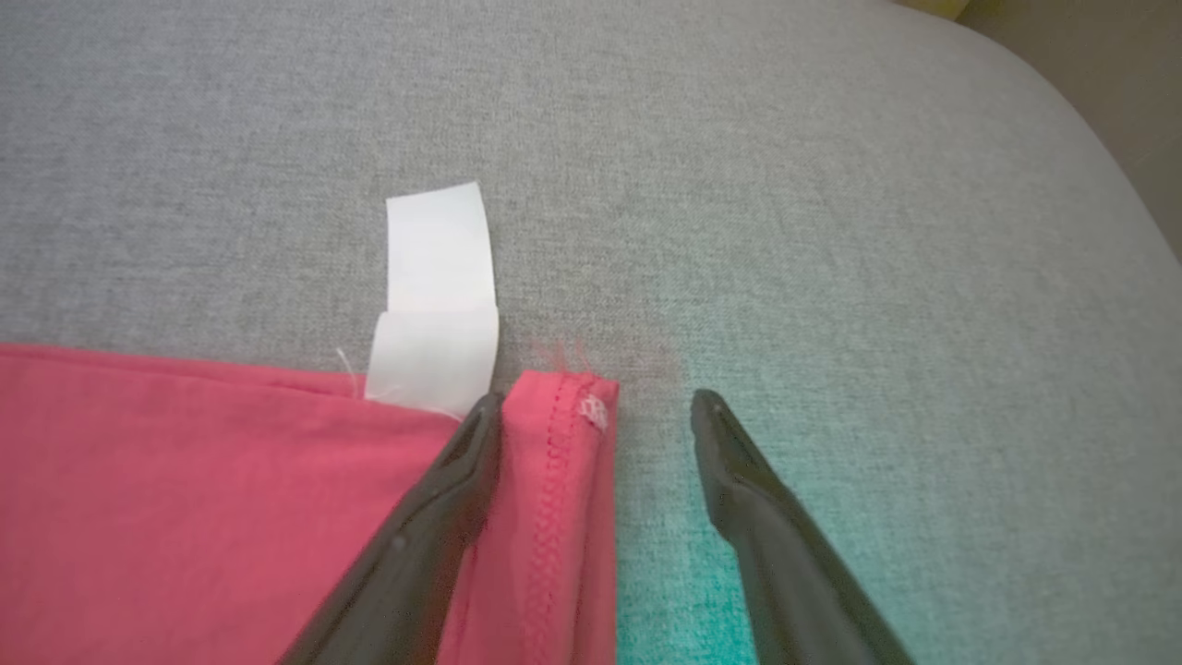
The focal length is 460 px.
The real-world width of the white tag at <432, 356> is close to 2.5 cm.
The estimated distance from the red cloth at <207, 478> to the white tag at <432, 356> is 4.9 cm.
